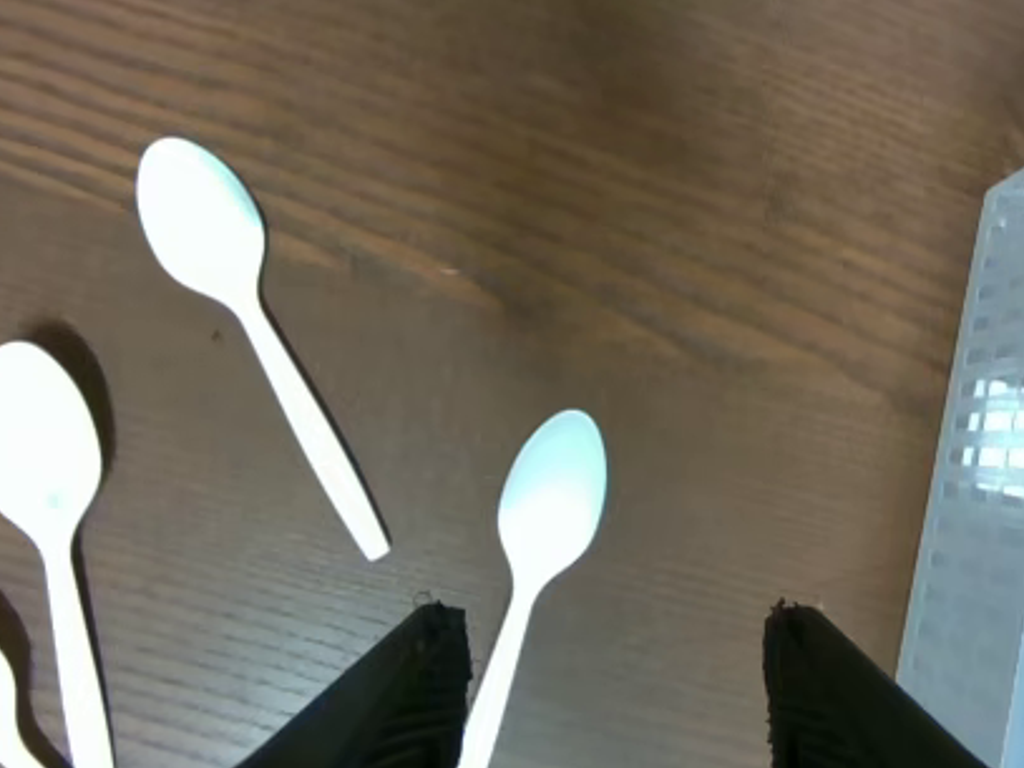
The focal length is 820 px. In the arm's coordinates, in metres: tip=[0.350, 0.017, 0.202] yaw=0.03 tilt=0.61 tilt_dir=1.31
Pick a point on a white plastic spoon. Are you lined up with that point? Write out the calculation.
White plastic spoon: pixel (194, 207)
Going straight down, the gripper lands at: (491, 518)
Offset right in the picture ~ -0.108 m
Offset up in the picture ~ 0.110 m
Picture right, in the arm's axes = (cos(yaw), sin(yaw)) = (cos(0.03), sin(0.03)) = (1.000, 0.030)
Picture up, in the arm's axes = (-sin(yaw), cos(yaw)) = (-0.030, 1.000)
Move = offset right * picture right + offset up * picture up = -0.108 * (1.000, 0.030) + 0.110 * (-0.030, 1.000) = (-0.111, 0.107) m
Goal = tip + move = (0.350, 0.017) + (-0.111, 0.107) = (0.239, 0.124) m
Length of the move = sqrt((-0.111)**2 + 0.107**2) = 0.154 m
Lined up (within 0.02 m)? 0.154 >= 0.02, so no
